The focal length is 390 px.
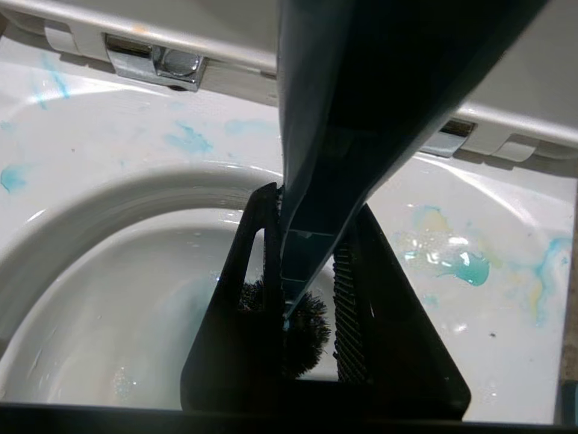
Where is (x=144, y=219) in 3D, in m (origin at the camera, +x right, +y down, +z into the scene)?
(-0.101, 0.002, 0.265)

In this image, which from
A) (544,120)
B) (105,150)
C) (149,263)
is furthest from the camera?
(149,263)

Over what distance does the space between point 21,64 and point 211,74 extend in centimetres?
13.2

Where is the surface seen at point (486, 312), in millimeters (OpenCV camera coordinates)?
(103, 50, 207)

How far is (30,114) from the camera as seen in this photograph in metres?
0.233

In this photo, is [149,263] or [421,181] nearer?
[421,181]

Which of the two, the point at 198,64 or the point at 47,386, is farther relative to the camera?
the point at 47,386

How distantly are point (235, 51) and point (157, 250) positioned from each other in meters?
0.154

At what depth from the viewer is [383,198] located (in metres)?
0.226

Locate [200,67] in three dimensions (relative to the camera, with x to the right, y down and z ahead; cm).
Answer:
(-5.2, -8.7, 22.4)

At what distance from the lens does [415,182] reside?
226mm

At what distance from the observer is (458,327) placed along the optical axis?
0.672 feet

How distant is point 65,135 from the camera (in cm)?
23.0

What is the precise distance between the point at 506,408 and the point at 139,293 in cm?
25.2

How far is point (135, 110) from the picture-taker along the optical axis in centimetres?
23.6

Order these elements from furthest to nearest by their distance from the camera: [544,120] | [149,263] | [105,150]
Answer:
1. [149,263]
2. [105,150]
3. [544,120]

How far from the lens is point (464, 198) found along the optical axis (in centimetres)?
22.3

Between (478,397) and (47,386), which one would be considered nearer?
(478,397)

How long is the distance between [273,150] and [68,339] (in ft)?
0.674

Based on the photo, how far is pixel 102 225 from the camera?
0.819ft

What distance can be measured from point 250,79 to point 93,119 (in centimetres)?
10.2

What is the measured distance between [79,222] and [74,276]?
48mm

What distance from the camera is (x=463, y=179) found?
0.740 feet
